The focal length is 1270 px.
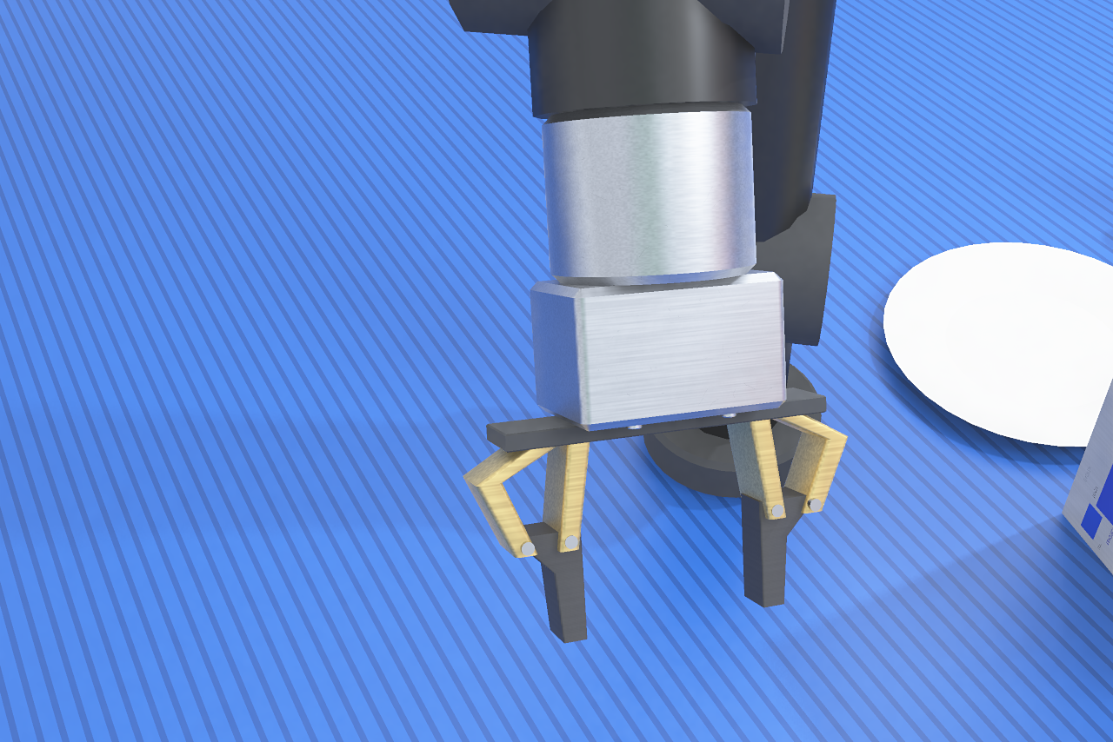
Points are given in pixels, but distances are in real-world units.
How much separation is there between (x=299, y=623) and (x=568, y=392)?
47.7 cm

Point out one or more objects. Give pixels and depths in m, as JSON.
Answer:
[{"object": "plate", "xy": [1009, 338], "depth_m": 0.991}]

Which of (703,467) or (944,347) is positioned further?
(944,347)

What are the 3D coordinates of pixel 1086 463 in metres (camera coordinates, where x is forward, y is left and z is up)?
(0.827, -0.345, -0.060)

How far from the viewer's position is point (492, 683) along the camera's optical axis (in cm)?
78.8

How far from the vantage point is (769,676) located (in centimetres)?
78.5

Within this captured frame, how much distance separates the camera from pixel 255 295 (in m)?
1.065

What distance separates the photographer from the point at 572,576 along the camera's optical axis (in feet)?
1.387

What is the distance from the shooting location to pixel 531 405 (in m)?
0.962

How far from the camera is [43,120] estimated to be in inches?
50.13

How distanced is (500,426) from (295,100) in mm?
945

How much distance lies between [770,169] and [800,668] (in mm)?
307

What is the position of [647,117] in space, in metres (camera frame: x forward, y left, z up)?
(0.386, -0.028, 0.077)

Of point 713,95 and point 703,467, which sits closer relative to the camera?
point 713,95

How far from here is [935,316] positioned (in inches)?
39.63

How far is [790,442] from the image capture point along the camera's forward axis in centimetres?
87.8

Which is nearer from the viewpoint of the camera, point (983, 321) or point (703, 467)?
point (703, 467)

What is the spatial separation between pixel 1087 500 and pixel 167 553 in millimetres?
619
